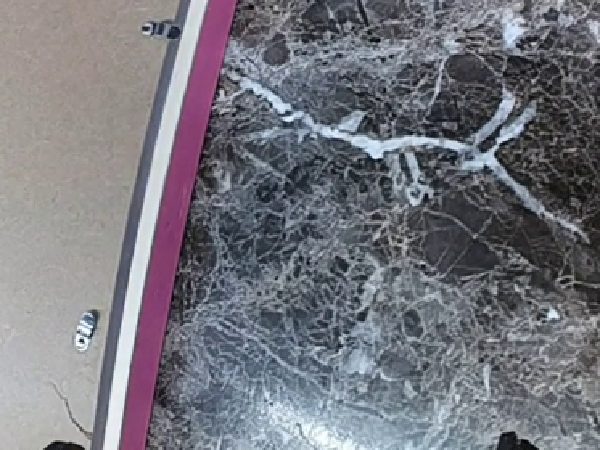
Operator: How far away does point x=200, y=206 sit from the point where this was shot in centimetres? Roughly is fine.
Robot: 28
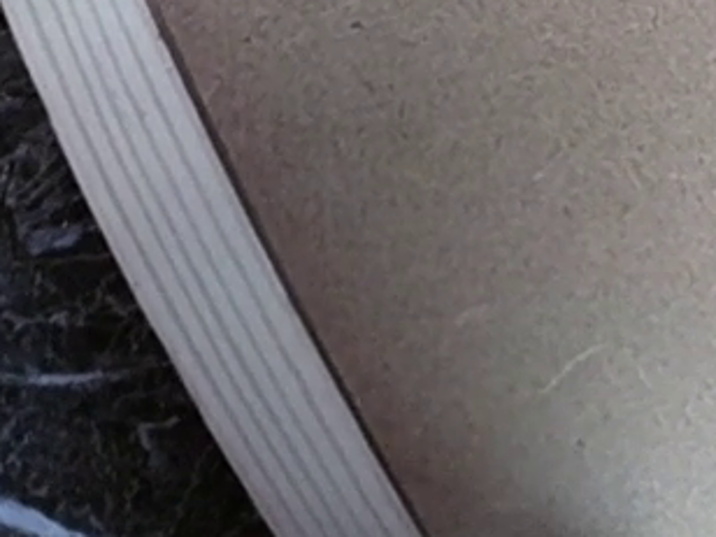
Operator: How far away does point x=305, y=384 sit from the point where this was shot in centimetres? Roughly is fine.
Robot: 10
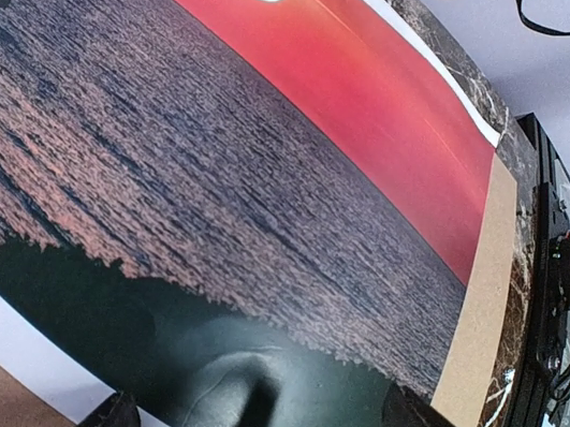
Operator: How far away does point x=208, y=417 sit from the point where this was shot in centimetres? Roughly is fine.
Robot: 10
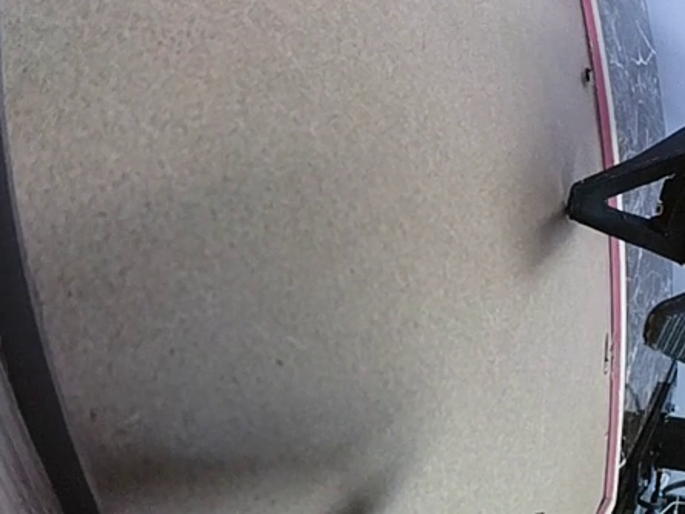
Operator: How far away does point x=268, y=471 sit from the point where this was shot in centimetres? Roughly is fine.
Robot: 10
